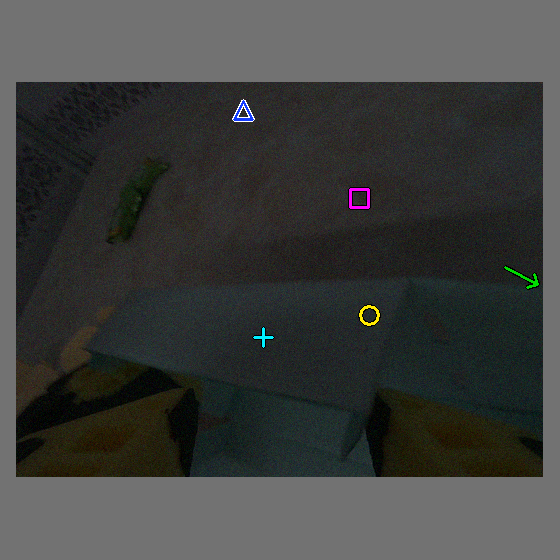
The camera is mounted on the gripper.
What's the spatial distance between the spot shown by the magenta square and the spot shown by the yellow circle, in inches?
6.9 inches
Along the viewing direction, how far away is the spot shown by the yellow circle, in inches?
3.3 inches
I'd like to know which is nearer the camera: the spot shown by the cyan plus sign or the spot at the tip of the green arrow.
the spot shown by the cyan plus sign
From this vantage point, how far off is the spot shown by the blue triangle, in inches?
15.3 inches
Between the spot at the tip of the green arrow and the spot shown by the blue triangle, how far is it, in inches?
14.0 inches
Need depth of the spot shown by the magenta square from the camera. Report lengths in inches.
9.4 inches
